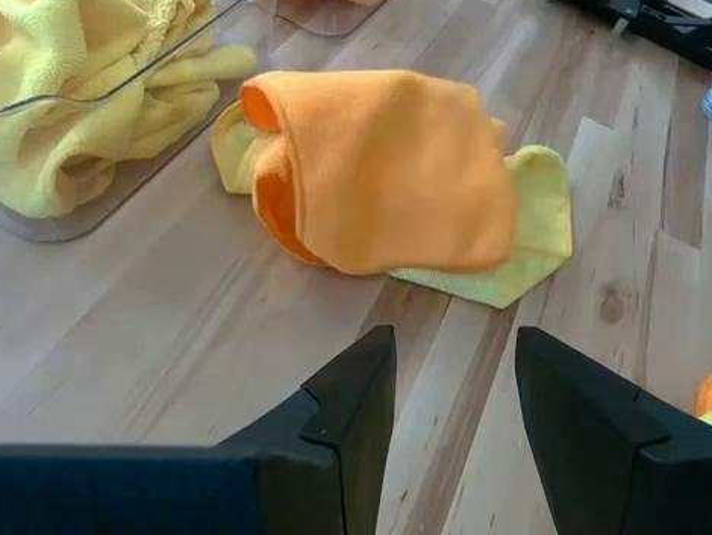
Question: to point at the orange towel at [382, 170] how must the gripper move in left right and up down
Options: right by 3.1 centimetres; up by 1.1 centimetres | left by 3.1 centimetres; up by 1.1 centimetres
Answer: left by 3.1 centimetres; up by 1.1 centimetres

Question: Relative to my gripper, is the yellow towel at [543, 206] on the left or the right?
Options: right | left
Answer: right

Question: Forward distance along the tool axis, fingertips to the orange towel at [382, 170]?
Options: 31.5 centimetres | 51.7 centimetres | 19.2 centimetres
Answer: 19.2 centimetres

Question: Compute the distance along the gripper's forward axis from the finger tips to the yellow towel at [543, 206].
Options: 19.0 centimetres | 42.8 centimetres | 12.7 centimetres | 28.5 centimetres
Answer: 28.5 centimetres

